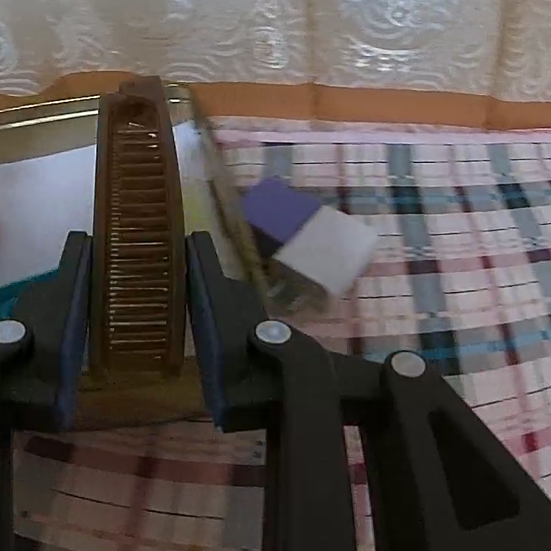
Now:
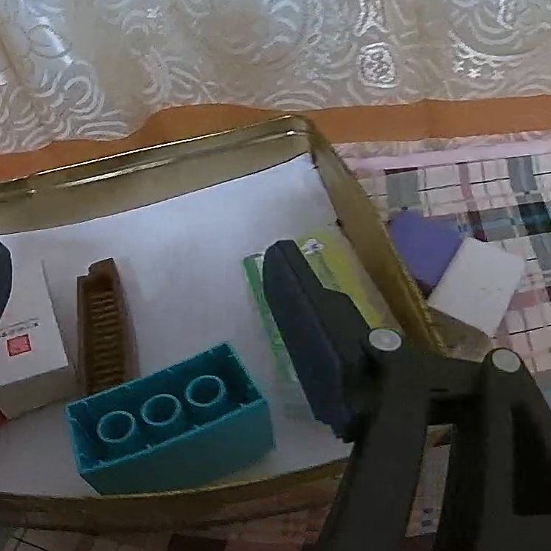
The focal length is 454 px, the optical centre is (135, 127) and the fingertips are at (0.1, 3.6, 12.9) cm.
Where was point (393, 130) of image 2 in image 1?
[279, 108]
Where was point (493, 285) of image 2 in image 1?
[346, 251]
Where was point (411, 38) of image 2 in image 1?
[298, 25]
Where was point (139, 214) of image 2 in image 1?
[36, 163]
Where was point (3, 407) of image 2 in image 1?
out of view
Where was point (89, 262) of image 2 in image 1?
out of view
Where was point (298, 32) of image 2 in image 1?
[191, 10]
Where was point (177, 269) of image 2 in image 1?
[64, 215]
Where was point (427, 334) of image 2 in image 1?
[263, 283]
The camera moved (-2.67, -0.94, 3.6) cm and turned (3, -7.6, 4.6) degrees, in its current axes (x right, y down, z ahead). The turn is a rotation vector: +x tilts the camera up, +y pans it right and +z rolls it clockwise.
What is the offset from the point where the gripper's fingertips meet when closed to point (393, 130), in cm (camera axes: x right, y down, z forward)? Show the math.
Same point in image 1: (279, 108)
Lens distortion: too large to triangulate
Depth by eye ≈ 26.7 cm
Right of the camera ≈ 17.2 cm
Down from the camera ≈ 0.2 cm
Offset = (right, down, depth) − fingertips = (17.2, 0.2, 26.7) − (0.1, 3.6, 12.9) = (17.1, -3.4, 13.8) cm
Would closing now pinch that exact spot? no
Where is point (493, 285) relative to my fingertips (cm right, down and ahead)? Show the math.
Same point in image 1: (346, 251)
Lens distortion: too large to triangulate
Depth by eye ≈ 14.1 cm
Right of the camera ≈ 15.4 cm
Down from the camera ≈ 6.8 cm
Offset = (right, down, depth) − fingertips = (15.4, 6.8, 14.1) − (0.1, 3.6, 12.9) = (15.3, 3.2, 1.2) cm
Would closing now pinch that exact spot? no
